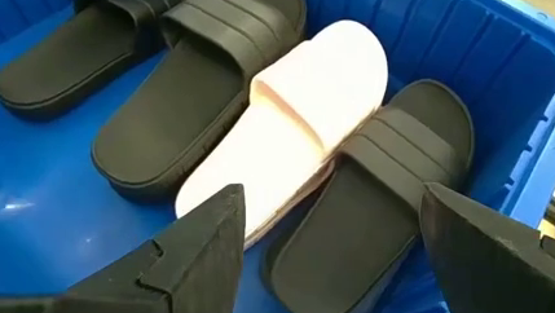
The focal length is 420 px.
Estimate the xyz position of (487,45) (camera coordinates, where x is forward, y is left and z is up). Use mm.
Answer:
(349, -181, 95)

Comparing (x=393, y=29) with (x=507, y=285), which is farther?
(x=393, y=29)

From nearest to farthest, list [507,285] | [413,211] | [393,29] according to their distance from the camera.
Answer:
[507,285] → [413,211] → [393,29]

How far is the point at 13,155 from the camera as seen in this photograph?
1.489ft

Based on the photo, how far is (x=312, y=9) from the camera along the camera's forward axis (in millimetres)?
456

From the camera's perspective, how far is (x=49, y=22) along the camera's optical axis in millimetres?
536

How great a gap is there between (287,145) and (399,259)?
14.2 cm

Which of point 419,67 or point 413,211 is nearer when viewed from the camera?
point 413,211

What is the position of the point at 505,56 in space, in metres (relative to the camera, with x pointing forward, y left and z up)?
(0.344, -0.194, 0.085)

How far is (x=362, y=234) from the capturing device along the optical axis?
349mm

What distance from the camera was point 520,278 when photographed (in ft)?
0.222

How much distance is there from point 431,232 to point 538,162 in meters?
0.199

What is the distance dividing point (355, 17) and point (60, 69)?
317 mm

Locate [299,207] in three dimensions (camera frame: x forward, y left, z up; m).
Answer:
(0.415, -0.022, -0.049)

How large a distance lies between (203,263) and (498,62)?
1.178 feet

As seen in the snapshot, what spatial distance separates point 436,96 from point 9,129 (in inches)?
17.34

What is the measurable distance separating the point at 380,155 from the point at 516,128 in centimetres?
11.5

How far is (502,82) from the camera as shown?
358 millimetres

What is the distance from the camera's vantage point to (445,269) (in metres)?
0.093

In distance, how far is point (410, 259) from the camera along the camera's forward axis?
36.2cm

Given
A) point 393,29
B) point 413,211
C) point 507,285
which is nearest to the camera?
point 507,285

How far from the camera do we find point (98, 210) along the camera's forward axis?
0.430 meters

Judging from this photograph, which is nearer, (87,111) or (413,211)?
(413,211)
